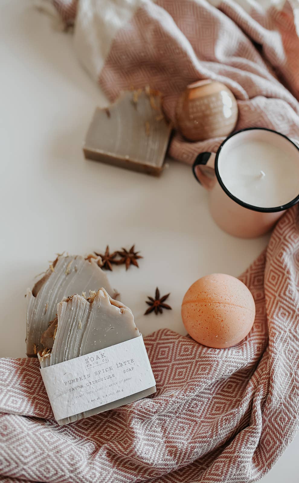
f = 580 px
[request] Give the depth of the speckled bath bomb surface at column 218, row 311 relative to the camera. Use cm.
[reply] 43.4 centimetres
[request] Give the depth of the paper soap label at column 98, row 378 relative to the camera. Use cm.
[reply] 43.1 centimetres
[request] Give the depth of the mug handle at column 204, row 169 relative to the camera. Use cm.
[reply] 50.6 centimetres
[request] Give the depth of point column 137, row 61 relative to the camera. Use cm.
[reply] 56.0 centimetres
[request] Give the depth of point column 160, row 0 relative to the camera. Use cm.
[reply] 56.0 centimetres
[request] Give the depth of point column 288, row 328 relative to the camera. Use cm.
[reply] 47.1 centimetres
